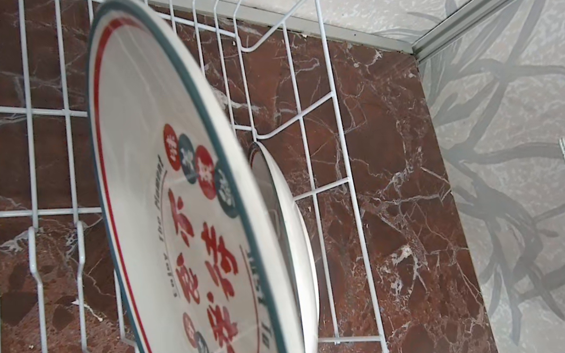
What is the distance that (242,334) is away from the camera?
121 mm

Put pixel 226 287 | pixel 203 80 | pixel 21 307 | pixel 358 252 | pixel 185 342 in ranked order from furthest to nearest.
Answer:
pixel 358 252
pixel 21 307
pixel 185 342
pixel 226 287
pixel 203 80

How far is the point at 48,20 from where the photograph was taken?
0.36 meters

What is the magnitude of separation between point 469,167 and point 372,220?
315mm

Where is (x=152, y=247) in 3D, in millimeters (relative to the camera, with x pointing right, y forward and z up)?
(-64, 181, -34)

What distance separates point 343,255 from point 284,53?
0.27m

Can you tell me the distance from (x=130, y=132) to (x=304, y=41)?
0.42 m

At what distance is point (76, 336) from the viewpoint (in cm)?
29.4

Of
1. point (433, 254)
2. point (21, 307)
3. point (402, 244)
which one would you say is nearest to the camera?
point (21, 307)

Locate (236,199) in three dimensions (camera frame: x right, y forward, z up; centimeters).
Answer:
(-0.9, 7.3, -0.5)

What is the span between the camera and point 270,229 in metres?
0.07

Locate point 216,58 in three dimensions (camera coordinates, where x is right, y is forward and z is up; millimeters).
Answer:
(-77, 450, 130)

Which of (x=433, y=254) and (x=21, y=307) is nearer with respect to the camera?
(x=21, y=307)

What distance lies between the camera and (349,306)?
45.0 centimetres

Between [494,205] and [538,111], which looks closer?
[538,111]

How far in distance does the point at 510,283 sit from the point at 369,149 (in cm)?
39.0

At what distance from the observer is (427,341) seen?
50.8 centimetres

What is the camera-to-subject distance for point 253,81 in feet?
1.54

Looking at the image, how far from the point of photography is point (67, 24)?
0.37 metres

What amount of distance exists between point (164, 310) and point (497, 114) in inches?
26.84

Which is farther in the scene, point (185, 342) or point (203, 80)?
point (185, 342)

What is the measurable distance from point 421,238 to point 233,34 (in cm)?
40.0

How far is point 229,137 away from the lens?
0.257ft
